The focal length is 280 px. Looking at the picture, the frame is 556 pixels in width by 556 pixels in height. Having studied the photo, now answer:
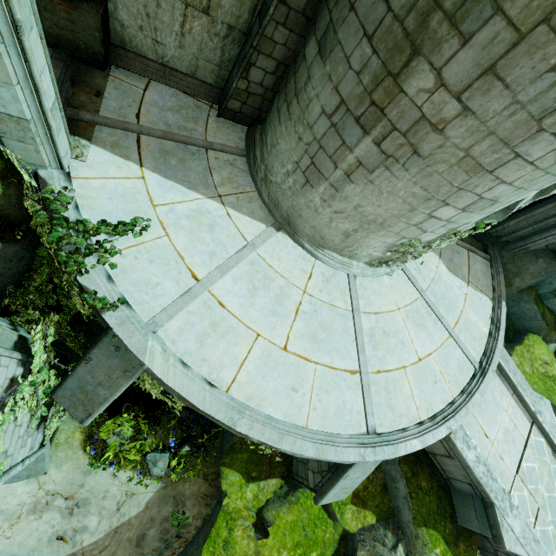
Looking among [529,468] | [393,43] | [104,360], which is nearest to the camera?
[393,43]

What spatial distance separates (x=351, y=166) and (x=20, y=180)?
5.75 metres

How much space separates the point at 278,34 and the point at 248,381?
6756mm

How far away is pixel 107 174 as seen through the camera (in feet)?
17.6

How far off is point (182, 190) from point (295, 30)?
12.5ft

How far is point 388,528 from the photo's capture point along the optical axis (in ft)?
24.3

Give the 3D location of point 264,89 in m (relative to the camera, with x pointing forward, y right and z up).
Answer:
(6.48, -0.31, 4.39)

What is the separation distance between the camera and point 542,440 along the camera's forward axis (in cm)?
855

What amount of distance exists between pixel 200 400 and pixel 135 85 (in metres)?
6.89

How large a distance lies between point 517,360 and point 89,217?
13.8 m

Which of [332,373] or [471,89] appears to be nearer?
[471,89]

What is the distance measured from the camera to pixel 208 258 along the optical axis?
5695 mm

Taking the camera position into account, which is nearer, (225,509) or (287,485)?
(225,509)

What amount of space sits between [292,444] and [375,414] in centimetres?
226

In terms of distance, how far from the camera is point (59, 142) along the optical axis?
4.42 meters

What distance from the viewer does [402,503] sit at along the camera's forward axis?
7.41 meters

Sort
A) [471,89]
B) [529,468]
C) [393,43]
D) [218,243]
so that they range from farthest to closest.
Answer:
1. [529,468]
2. [218,243]
3. [393,43]
4. [471,89]

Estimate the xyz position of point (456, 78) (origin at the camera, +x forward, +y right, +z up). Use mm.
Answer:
(3510, 2254, 2517)

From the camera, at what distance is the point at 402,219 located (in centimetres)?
551

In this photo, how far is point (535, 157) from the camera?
13.0 ft

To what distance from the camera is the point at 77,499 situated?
669 centimetres

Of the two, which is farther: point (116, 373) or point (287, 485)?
point (287, 485)

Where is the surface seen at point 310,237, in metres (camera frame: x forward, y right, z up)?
(6.84, 0.80, 0.99)
